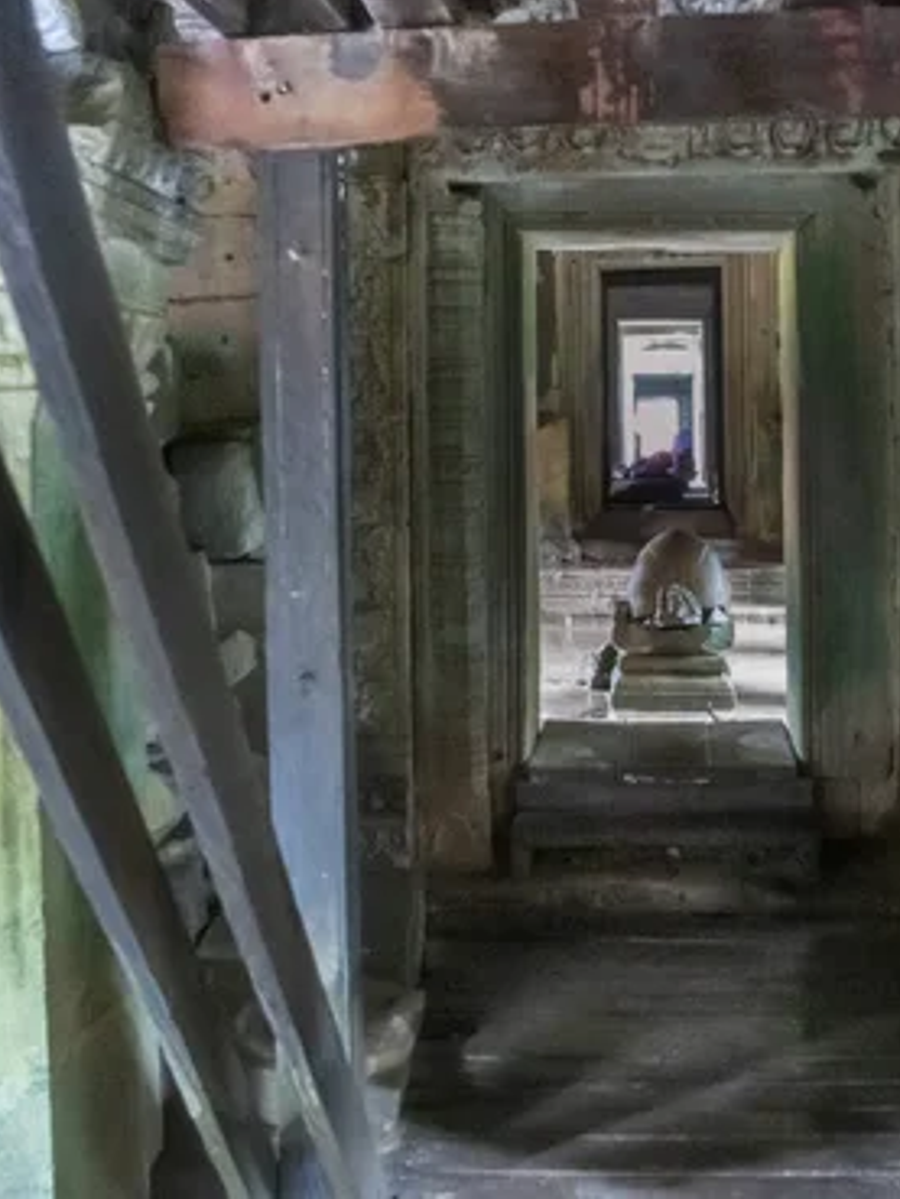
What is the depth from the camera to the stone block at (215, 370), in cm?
301.6
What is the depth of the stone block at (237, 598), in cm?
299.4
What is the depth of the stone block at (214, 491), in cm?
289.8
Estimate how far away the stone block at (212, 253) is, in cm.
304.1
